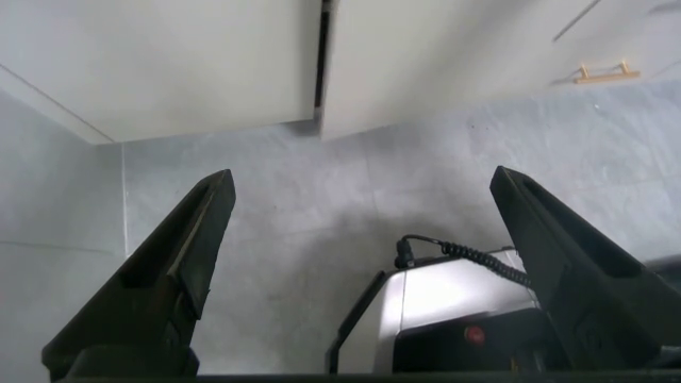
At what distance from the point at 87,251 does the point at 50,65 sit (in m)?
0.328

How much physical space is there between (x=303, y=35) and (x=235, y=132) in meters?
0.403

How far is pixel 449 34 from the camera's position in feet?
1.823

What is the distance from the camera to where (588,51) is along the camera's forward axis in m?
0.708

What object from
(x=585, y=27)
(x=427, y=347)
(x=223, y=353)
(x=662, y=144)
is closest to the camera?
(x=427, y=347)

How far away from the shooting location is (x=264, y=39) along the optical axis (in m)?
0.482

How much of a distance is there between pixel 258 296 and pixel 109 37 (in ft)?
1.796

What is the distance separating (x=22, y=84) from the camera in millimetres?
468

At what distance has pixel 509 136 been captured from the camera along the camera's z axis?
0.916m

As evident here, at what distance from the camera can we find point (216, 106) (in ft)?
2.049

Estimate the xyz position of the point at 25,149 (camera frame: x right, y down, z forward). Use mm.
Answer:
(-467, -65, 497)

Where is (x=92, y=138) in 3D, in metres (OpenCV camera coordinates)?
(-0.470, -0.103, 0.636)

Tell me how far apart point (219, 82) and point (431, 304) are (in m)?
0.495

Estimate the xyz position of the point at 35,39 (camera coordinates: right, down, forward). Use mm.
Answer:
(-363, -181, 400)

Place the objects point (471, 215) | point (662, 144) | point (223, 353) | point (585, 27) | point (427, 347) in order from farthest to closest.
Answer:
point (662, 144) → point (471, 215) → point (223, 353) → point (585, 27) → point (427, 347)

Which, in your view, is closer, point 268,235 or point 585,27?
point 585,27

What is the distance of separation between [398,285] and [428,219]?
32.3 centimetres

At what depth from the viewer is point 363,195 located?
838 mm

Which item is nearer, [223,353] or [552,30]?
[552,30]

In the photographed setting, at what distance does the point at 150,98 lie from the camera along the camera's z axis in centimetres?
55.7

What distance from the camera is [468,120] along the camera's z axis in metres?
0.910

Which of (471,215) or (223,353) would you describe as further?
(471,215)

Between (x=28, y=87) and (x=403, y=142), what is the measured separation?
71.6cm
